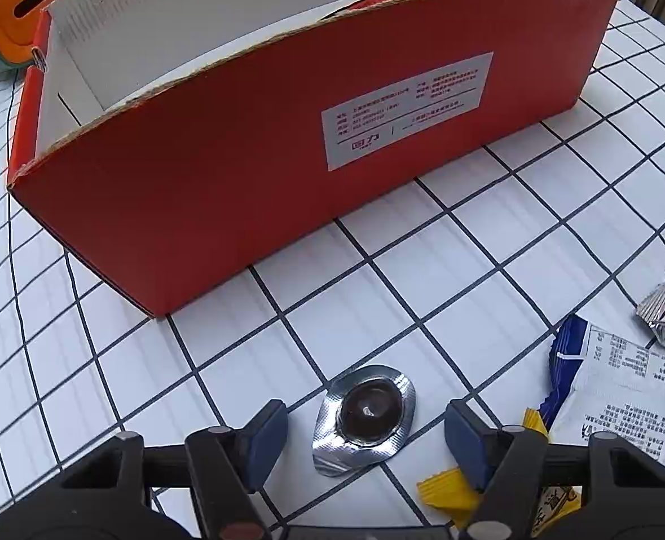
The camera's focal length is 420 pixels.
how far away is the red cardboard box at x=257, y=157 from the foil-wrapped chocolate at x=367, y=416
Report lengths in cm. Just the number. 10.6
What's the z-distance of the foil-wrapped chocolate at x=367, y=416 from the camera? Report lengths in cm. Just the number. 15.7
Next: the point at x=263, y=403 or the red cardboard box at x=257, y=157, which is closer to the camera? red cardboard box at x=257, y=157
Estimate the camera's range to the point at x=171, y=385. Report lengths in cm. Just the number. 18.0
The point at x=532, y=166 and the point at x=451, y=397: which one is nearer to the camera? point at x=451, y=397
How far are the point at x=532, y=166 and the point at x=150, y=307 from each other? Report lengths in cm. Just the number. 21.1
